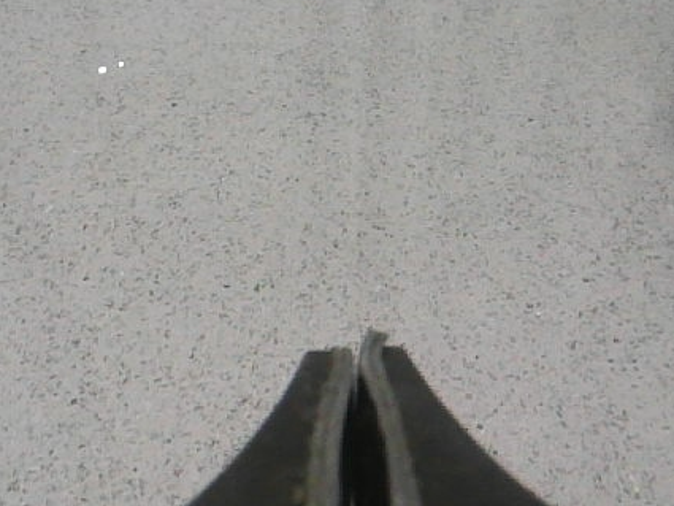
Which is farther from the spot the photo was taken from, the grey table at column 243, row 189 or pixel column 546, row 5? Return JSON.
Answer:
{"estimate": "pixel column 546, row 5"}
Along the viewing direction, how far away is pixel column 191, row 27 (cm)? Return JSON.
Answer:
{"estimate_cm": 50.3}
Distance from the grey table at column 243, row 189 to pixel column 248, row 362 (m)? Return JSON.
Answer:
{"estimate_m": 0.106}
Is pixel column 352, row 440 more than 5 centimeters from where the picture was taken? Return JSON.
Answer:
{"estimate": true}
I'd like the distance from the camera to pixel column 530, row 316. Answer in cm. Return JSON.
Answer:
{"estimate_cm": 34.2}
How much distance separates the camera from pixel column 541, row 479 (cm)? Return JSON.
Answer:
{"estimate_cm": 29.2}
